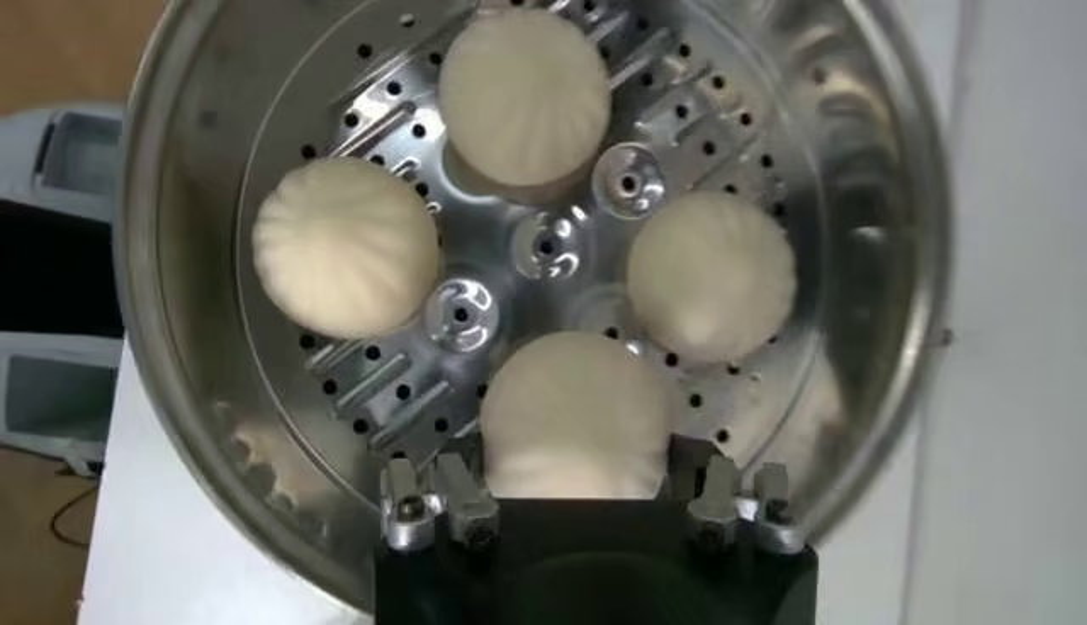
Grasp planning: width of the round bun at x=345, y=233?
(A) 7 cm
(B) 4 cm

(A)

